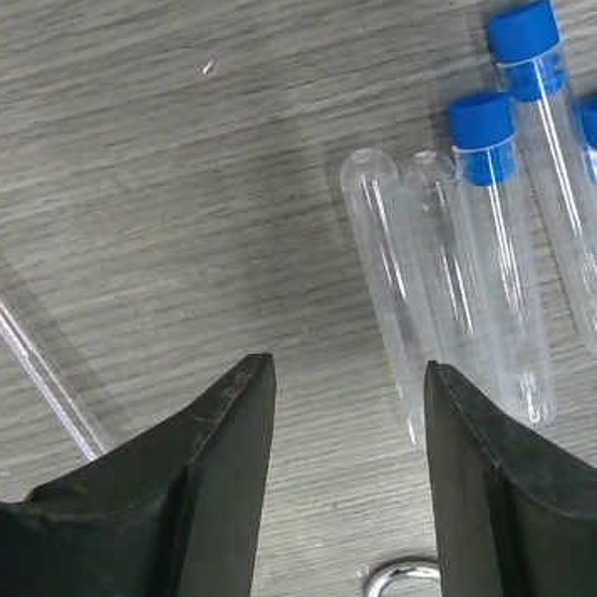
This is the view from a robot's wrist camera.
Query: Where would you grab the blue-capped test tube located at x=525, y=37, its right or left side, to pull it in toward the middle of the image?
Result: left
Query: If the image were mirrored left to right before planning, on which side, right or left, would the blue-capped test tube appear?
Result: left
